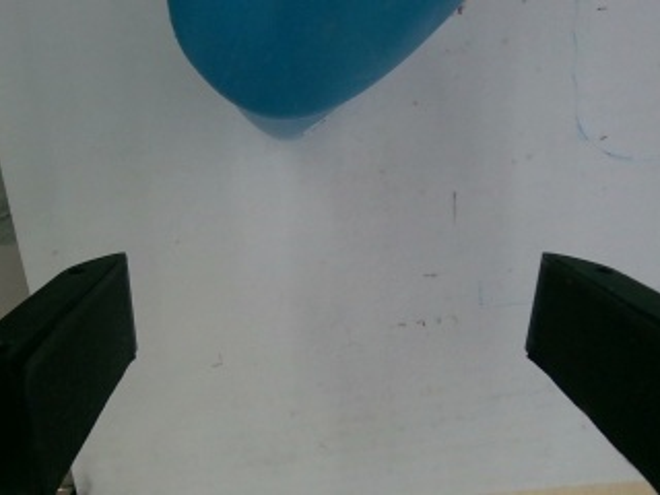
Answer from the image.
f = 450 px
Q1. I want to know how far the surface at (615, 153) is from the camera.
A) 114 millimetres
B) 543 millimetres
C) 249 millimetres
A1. C) 249 millimetres

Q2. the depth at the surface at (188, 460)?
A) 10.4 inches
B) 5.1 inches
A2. A) 10.4 inches

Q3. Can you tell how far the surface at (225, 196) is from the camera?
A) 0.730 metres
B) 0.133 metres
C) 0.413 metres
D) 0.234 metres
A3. D) 0.234 metres

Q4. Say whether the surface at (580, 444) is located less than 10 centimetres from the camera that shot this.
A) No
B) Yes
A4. A) No

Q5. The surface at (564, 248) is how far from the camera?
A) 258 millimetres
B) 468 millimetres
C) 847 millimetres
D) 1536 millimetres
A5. A) 258 millimetres

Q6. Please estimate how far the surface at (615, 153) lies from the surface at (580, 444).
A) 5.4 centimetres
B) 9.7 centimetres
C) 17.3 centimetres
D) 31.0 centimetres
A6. C) 17.3 centimetres

